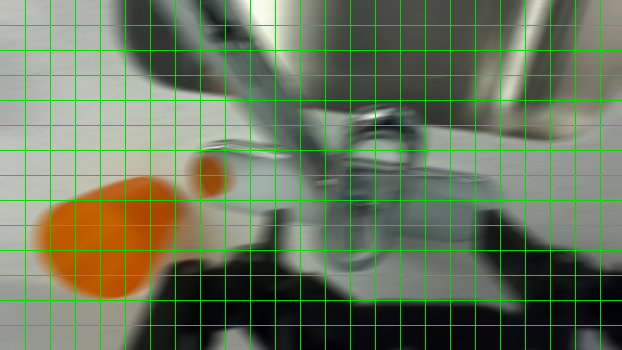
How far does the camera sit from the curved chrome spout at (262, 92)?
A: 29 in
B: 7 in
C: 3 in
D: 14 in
B
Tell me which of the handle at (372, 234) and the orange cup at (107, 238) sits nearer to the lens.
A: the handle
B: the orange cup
A
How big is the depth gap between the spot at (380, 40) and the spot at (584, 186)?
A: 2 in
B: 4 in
B
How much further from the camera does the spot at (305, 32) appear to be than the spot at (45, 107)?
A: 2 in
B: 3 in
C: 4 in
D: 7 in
C
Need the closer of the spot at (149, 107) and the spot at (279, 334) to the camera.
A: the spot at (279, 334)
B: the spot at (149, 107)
A
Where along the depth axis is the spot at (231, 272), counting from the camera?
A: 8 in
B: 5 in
B
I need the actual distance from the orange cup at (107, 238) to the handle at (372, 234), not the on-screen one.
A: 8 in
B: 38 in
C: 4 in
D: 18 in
A
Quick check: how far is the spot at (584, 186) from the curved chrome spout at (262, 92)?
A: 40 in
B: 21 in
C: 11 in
C
